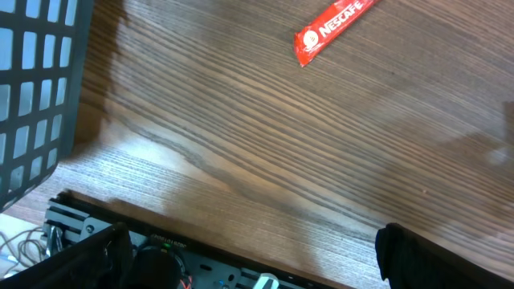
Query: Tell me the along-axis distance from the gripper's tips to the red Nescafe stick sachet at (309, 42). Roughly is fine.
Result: 0.22 meters
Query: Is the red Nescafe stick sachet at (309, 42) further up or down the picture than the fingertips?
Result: Up
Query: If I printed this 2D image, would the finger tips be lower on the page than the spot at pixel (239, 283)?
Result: No
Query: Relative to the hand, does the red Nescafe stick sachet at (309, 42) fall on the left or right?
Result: Right
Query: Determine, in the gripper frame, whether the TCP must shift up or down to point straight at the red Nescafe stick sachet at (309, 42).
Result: Up
